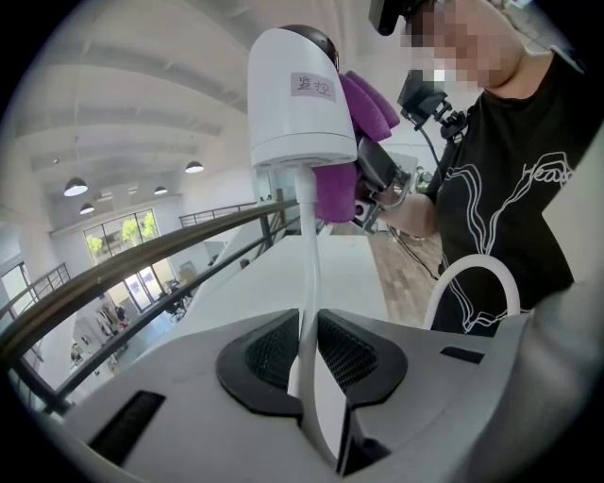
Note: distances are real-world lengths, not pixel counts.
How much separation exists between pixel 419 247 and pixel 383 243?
2.462 ft

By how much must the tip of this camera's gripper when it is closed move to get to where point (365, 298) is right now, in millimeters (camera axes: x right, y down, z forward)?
(185, 143, 319)

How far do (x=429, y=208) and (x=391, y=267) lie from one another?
6.797 ft

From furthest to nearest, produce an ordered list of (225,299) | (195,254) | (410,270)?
(195,254), (410,270), (225,299)

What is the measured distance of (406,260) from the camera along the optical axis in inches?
82.69

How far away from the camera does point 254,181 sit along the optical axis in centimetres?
489.6

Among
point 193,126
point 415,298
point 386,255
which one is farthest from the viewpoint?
point 193,126

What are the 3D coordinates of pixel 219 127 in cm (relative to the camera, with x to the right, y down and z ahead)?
(-313.9, -399.5, 384.0)

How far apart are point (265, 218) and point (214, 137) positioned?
5.809 meters

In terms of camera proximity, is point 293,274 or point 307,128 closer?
point 307,128

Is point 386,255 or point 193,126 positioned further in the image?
point 193,126

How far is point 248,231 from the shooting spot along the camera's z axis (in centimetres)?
305.8

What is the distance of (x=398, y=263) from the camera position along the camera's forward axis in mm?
2077

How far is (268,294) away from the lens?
510mm

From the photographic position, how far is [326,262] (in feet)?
2.296

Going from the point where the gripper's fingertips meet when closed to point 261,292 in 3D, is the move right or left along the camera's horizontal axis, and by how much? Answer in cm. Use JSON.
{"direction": "left", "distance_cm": 18.5}

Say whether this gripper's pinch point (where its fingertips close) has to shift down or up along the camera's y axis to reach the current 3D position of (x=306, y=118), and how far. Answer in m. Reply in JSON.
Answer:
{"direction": "up", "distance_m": 0.133}

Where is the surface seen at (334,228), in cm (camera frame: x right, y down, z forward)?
(87.2, -32.8, 445.7)

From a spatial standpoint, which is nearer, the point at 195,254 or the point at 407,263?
the point at 407,263

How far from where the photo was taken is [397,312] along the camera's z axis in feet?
4.118

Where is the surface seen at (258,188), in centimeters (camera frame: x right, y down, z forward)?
(-188.7, -196.6, 515.1)

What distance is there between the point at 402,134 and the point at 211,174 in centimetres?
698.2

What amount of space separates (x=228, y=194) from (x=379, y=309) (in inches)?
247.55

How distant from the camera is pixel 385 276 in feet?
6.057

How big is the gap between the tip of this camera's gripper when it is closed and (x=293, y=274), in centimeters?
53.3

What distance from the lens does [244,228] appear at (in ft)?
9.831

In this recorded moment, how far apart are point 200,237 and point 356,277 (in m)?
0.722
